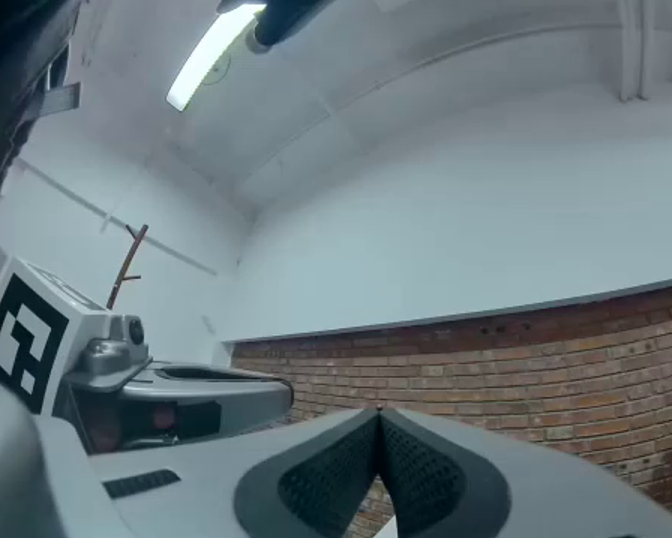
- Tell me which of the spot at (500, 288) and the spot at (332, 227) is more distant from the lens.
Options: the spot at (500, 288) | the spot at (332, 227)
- the spot at (332, 227)
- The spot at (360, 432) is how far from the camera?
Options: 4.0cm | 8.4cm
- 8.4cm
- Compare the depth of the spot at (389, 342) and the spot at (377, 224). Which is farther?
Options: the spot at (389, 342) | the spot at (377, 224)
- the spot at (377, 224)
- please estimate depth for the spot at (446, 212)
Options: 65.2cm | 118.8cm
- 118.8cm
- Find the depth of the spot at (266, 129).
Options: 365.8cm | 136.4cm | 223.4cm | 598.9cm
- 223.4cm
